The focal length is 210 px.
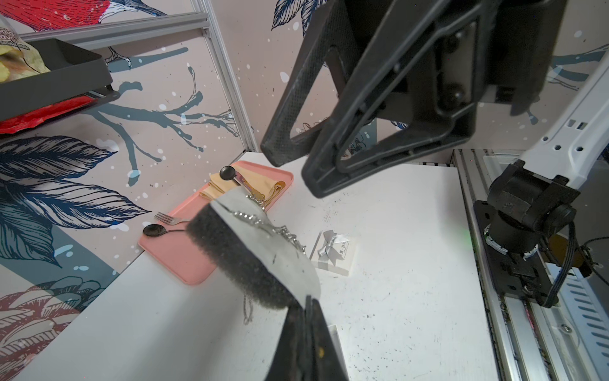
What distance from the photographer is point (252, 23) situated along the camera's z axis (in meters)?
0.62

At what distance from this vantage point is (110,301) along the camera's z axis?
44.6cm

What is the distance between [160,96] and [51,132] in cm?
23.8

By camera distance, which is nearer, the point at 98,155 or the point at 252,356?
the point at 252,356

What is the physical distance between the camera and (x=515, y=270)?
33.9cm

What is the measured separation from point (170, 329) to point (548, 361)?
1.842 ft

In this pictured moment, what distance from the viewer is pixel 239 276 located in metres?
0.08

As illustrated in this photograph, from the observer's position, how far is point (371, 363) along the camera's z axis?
0.30m

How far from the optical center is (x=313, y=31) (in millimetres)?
106

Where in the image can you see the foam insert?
(286, 266)

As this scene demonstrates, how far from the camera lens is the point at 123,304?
43.5 cm

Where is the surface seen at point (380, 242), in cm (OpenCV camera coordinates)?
(15.9, 10.9, 44.2)

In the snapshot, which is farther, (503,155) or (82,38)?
(503,155)

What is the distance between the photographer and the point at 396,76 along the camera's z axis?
0.07 meters

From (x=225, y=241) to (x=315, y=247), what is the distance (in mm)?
404

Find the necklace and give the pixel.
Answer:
[291,237]

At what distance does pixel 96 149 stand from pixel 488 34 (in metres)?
0.66

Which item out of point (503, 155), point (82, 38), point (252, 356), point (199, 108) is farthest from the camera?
point (199, 108)

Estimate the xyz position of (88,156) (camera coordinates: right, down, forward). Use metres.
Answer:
(-0.465, -0.061, 0.462)
